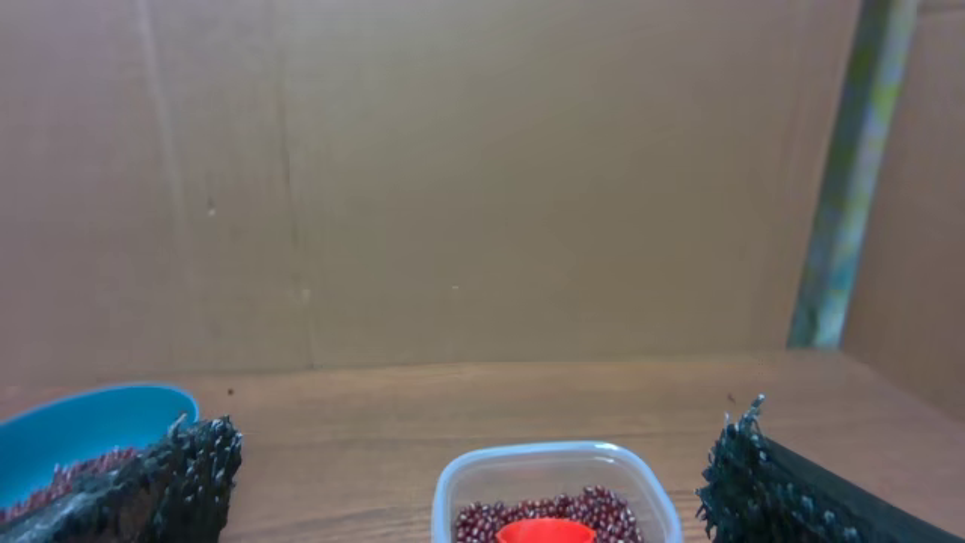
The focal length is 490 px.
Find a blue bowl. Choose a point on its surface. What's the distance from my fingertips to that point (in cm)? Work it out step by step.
Where the fingertips would meet: pixel (477, 449), depth ~ 9.5 cm
Blue bowl: pixel (122, 415), depth ~ 42.1 cm
Ahead = object depth - fingertip depth = 42.1 - 9.5 = 32.6 cm
Right of the fingertips ~ -30.9 cm
Down from the fingertips ~ 9.2 cm
Straight-line distance = sqrt(ahead**2 + right**2 + down**2) = sqrt(32.6**2 + (-30.9)**2 + 9.2**2) = 45.8 cm
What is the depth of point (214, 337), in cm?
63.1
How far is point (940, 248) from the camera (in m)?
0.54
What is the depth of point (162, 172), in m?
0.57
